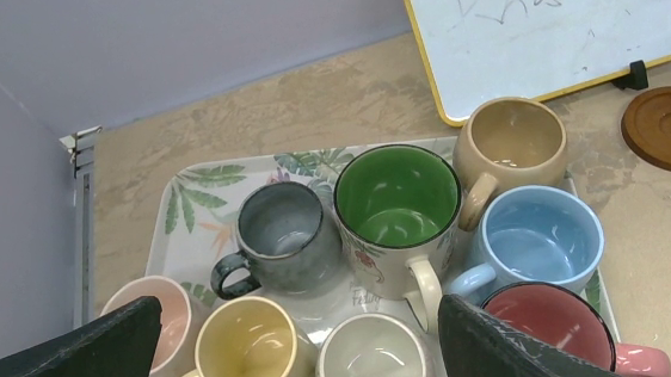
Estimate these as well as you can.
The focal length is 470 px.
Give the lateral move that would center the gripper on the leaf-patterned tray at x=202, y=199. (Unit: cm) About 13.3 cm left.
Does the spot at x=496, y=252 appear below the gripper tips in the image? No.
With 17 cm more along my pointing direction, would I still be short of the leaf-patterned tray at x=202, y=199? Yes.
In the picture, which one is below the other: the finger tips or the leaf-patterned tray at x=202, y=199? In the picture, the finger tips are below the leaf-patterned tray at x=202, y=199.
